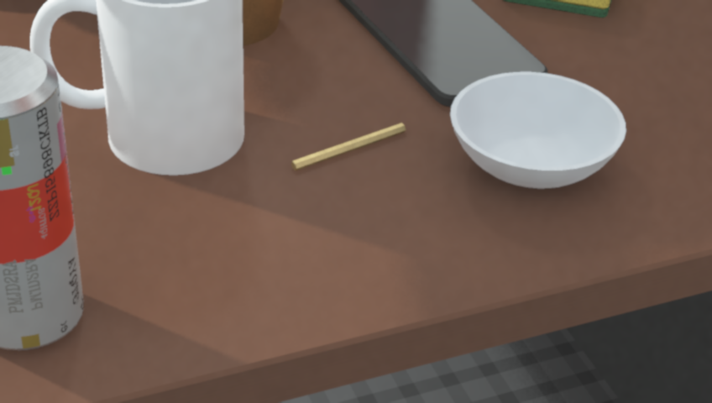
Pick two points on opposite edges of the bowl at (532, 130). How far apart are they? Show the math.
True size ≈ 9.1 cm
Edge pixels: (454, 130), (625, 130)
Size in the image = 625 − 454 = 171 px
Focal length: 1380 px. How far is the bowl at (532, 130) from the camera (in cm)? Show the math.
Depth = focal length × true size / size in the image = 1380 × 9.1 / 171 = 73.4 cm
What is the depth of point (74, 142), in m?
0.760
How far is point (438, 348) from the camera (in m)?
0.669
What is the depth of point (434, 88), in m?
0.803
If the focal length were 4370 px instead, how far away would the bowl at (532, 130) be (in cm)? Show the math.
Depth = focal length × true size / size in the image = 4370 × 9.1 / 171 = 232.6 cm
